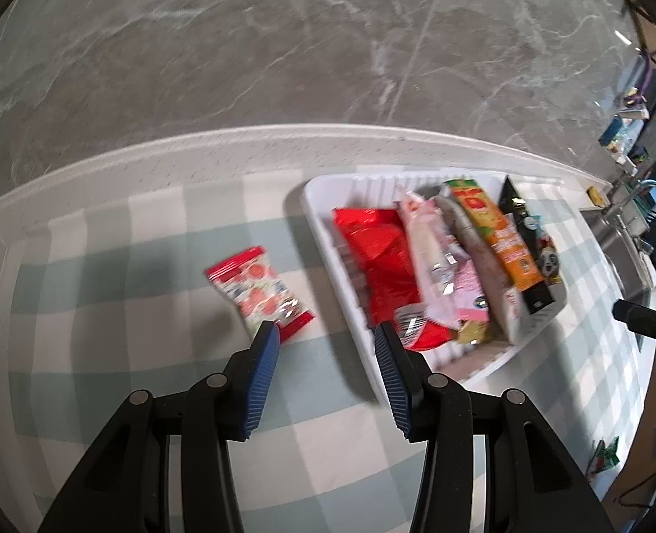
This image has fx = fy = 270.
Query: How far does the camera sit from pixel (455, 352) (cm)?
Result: 19.9 cm, roughly.
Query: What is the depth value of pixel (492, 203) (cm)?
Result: Its depth is about 22.6 cm.
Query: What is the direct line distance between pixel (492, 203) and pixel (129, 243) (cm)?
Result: Around 33.4 cm, point to point.
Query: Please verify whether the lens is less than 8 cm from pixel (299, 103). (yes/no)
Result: No.
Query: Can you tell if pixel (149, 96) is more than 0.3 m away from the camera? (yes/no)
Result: No.
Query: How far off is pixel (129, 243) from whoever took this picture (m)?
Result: Approximately 0.186 m.
